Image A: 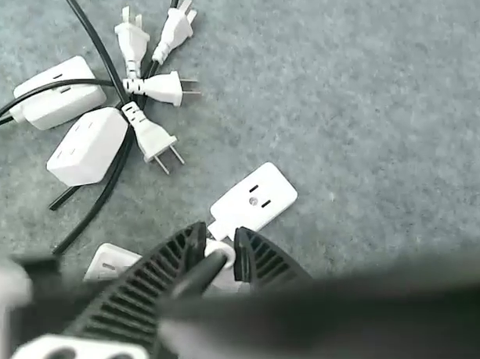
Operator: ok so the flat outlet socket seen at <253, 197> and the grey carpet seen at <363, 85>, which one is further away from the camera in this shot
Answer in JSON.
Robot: {"value": "grey carpet"}
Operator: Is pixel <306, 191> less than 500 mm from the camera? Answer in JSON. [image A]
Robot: {"value": true}
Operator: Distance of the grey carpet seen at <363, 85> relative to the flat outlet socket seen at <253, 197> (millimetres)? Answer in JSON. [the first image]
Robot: {"value_mm": 136}
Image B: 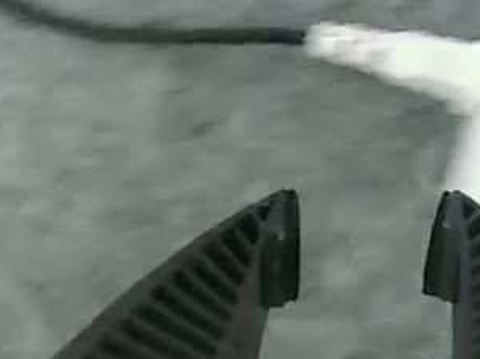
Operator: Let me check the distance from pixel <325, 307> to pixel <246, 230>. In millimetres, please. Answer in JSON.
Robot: {"value_mm": 44}
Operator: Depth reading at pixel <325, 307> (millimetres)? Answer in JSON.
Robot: {"value_mm": 159}
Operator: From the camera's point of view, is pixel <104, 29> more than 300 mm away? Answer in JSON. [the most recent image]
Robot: {"value": false}
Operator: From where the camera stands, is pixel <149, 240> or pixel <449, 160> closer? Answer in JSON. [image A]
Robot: {"value": "pixel <149, 240>"}
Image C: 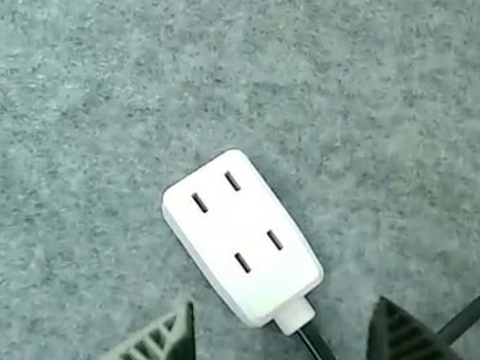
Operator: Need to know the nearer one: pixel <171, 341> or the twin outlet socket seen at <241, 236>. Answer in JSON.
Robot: {"value": "pixel <171, 341>"}
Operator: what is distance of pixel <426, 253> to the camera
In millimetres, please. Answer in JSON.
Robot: {"value_mm": 165}
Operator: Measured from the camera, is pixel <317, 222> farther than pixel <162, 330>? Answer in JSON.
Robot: {"value": true}
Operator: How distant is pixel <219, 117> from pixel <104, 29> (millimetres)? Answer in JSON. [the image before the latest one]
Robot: {"value_mm": 31}
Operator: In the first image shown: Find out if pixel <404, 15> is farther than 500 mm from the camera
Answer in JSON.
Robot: {"value": false}
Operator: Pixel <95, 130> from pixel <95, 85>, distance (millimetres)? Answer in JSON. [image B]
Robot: {"value_mm": 10}
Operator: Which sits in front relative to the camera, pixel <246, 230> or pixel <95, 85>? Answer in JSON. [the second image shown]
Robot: {"value": "pixel <246, 230>"}
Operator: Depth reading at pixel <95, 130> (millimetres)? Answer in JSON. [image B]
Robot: {"value_mm": 160}
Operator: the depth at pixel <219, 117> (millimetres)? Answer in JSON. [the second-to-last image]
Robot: {"value_mm": 158}
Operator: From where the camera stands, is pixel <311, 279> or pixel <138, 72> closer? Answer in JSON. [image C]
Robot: {"value": "pixel <311, 279>"}
